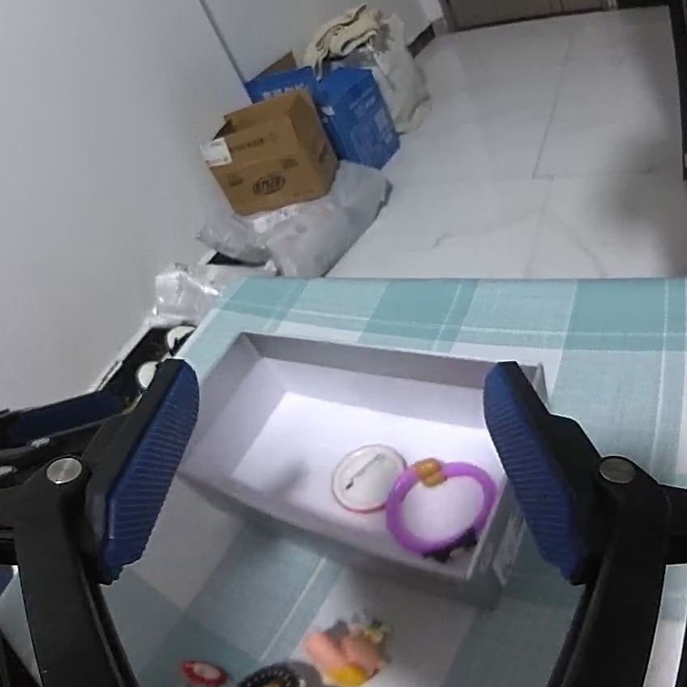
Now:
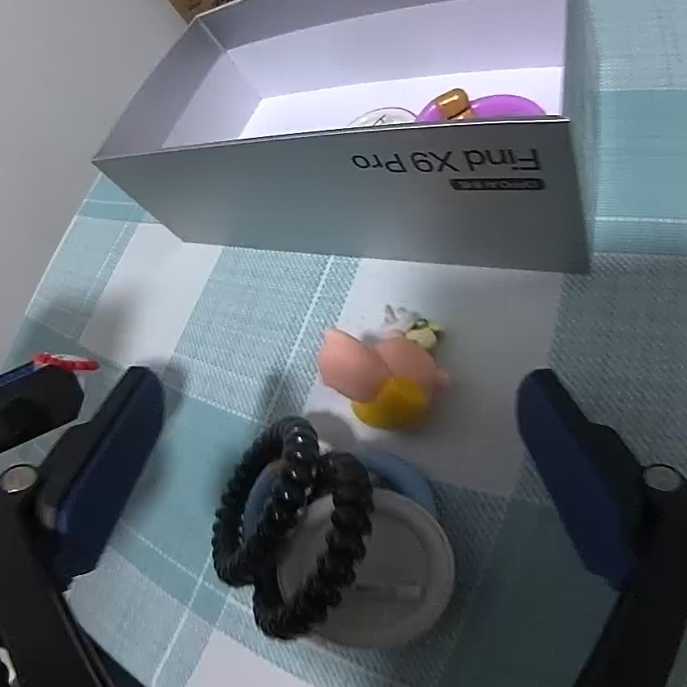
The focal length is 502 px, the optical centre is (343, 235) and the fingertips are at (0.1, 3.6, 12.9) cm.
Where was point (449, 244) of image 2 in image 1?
[404, 576]
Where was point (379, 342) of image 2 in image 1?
[345, 637]
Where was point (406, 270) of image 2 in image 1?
[373, 583]
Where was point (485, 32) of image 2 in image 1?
[464, 408]
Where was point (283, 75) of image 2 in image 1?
[306, 383]
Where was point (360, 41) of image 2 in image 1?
[370, 387]
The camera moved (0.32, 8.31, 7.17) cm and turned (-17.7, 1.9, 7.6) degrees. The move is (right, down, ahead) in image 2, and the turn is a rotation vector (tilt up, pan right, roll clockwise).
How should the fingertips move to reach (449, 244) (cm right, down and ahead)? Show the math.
Same point in image 1: (404, 576)
Lens distortion: too large to triangulate
Depth ≈ 14.8 cm
Right of the camera = (x - centre x) × depth / focal length = (449 - 343) × 14.8 / 502 = 3.1 cm
Down from the camera = (y - centre y) × depth / focal length = (244 - 235) × 14.8 / 502 = 0.3 cm
Offset = (right, down, depth) - fingertips = (3.1, 0.3, 14.8) - (0.1, 3.6, 12.9) = (3.0, -3.3, 1.9) cm
Is that point where the fingertips would close? no
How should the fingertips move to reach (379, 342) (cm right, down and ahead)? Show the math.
Same point in image 1: (345, 637)
Lens distortion: too large to triangulate
Depth ≈ 13.7 cm
Right of the camera = (x - centre x) × depth / focal length = (379 - 343) × 13.7 / 502 = 1.0 cm
Down from the camera = (y - centre y) × depth / focal length = (342 - 235) × 13.7 / 502 = 2.9 cm
Offset = (right, down, depth) - fingertips = (1.0, 2.9, 13.7) - (0.1, 3.6, 12.9) = (0.9, -0.7, 0.8) cm
Is that point where the fingertips would close? maybe
